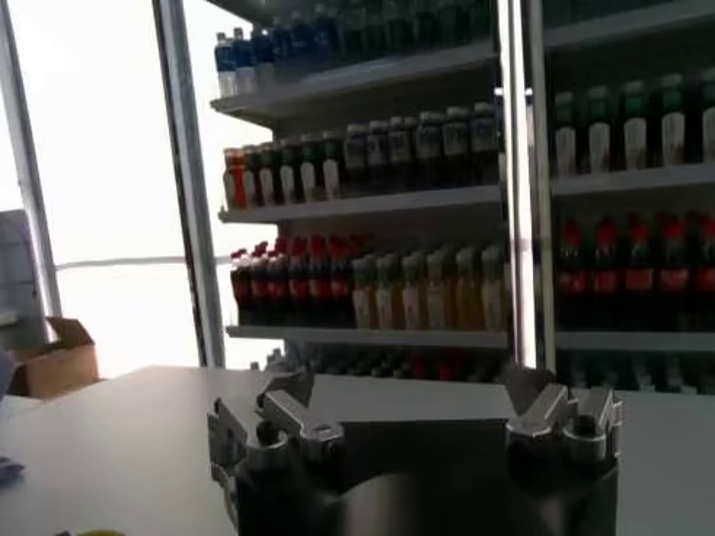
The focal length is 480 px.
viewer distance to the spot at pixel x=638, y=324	3.4 feet.
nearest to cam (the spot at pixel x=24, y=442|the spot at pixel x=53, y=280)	The spot at pixel x=24, y=442.
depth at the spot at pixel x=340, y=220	5.7 feet.
